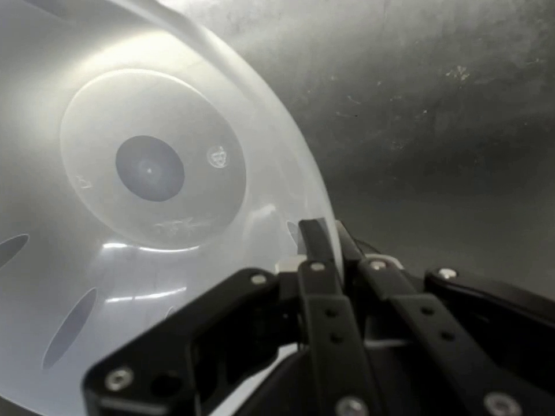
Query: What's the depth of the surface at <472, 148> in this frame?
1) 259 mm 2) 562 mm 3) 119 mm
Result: 1) 259 mm
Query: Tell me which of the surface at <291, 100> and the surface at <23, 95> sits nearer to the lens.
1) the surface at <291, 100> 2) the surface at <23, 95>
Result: 2) the surface at <23, 95>
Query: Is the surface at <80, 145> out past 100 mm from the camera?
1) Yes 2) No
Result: 1) Yes
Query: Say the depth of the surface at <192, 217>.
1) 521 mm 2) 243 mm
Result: 2) 243 mm
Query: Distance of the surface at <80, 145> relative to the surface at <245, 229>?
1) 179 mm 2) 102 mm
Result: 2) 102 mm
